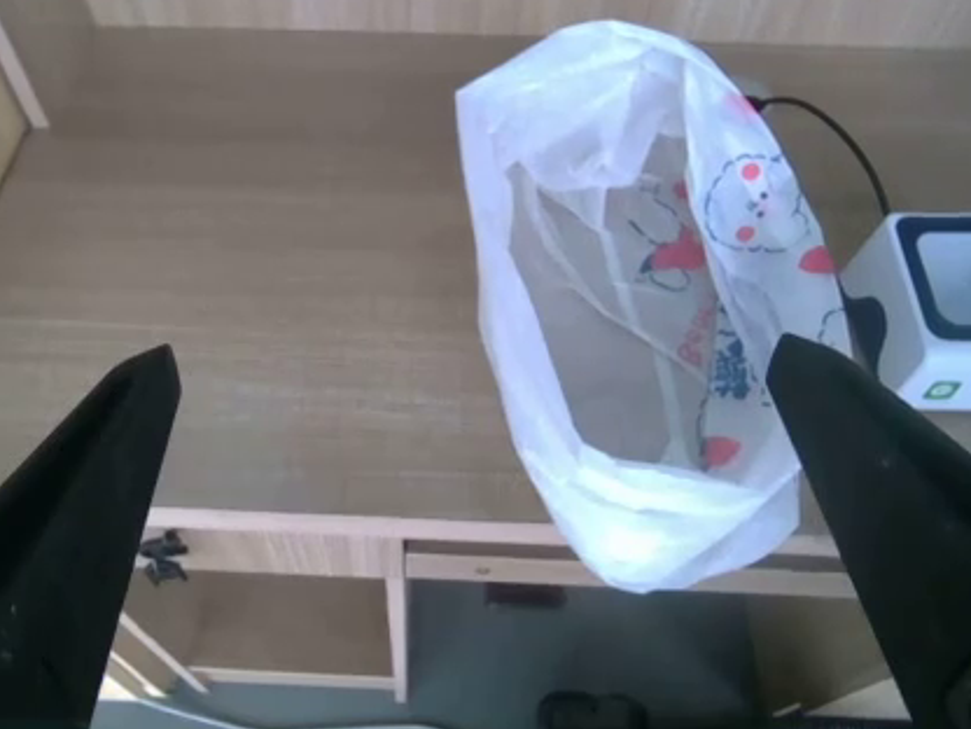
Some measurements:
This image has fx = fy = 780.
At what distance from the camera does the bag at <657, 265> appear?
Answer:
~54.5 centimeters
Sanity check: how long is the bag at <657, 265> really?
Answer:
~33.7 centimeters
